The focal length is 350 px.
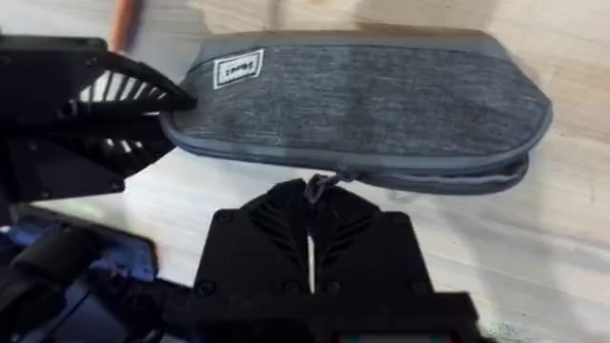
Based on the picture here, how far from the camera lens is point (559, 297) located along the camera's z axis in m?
0.325

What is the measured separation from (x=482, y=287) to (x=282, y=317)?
0.309 metres

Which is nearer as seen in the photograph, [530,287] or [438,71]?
[438,71]

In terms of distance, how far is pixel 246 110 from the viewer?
19.9 centimetres

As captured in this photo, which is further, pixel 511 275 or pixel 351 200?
pixel 511 275

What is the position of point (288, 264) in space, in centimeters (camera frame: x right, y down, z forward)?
(-0.7, 3.4, 12.2)

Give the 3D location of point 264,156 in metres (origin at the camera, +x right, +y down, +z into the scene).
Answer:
(-0.024, -0.005, 0.191)

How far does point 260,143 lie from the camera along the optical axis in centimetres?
18.9

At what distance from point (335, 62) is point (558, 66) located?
14.5 cm

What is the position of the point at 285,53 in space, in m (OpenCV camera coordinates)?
(-0.015, -0.069, 0.214)

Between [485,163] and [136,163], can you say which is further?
[136,163]

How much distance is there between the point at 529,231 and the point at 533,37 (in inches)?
6.35

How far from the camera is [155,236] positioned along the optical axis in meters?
0.405

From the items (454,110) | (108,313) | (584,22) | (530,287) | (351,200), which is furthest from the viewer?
(108,313)

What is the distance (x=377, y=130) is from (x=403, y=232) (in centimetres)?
6.5

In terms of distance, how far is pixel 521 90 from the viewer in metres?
0.189

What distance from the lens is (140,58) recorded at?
11.09 inches

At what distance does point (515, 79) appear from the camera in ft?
0.634

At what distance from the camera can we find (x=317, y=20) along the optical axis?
23.9cm

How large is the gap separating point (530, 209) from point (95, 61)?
0.318 meters

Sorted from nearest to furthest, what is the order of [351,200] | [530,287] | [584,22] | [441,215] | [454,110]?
1. [351,200]
2. [454,110]
3. [584,22]
4. [441,215]
5. [530,287]

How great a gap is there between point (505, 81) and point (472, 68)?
19 mm

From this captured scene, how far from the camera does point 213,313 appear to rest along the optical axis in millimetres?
97
